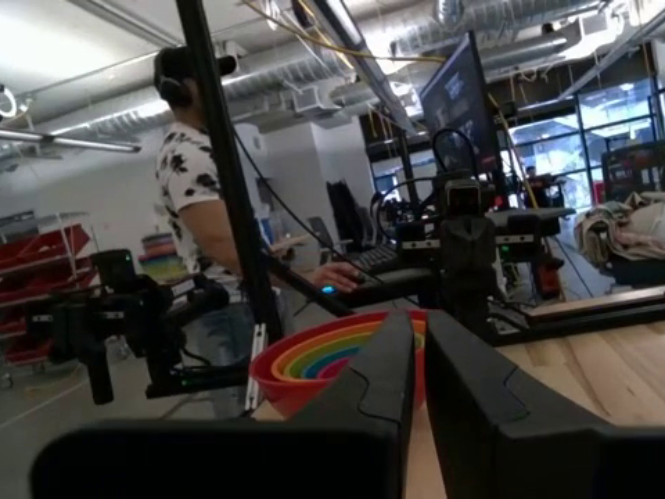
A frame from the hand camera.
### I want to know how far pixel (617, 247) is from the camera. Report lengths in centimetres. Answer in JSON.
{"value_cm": 200.3}

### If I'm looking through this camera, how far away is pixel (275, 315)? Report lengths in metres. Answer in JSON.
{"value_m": 0.816}

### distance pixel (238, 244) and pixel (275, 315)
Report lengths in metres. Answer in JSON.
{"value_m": 0.140}

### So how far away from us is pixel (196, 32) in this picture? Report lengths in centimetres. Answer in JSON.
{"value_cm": 76.4}

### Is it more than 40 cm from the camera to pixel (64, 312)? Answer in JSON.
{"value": true}

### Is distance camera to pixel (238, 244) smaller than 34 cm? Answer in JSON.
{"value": false}

